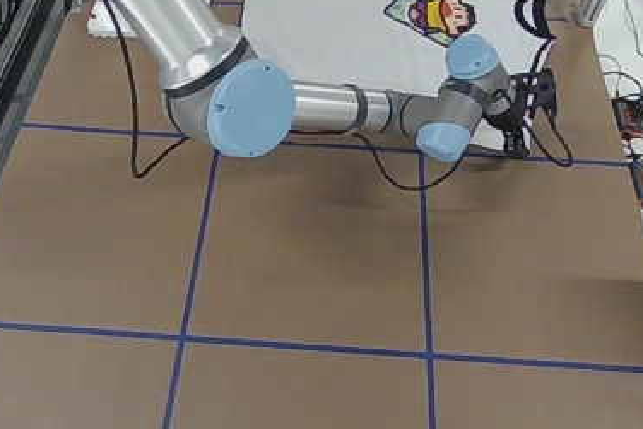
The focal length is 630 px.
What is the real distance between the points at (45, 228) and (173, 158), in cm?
26.3
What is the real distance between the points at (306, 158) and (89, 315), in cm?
48.0
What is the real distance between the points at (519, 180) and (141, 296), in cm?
72.2
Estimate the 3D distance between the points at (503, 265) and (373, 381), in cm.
31.0
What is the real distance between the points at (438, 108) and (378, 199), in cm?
25.2
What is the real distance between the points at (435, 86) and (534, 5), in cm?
37.2
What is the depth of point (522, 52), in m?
1.39
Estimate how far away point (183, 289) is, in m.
1.07
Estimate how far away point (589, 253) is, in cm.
111.2
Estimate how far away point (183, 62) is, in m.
0.70
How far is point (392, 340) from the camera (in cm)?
102.4
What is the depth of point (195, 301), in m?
1.06
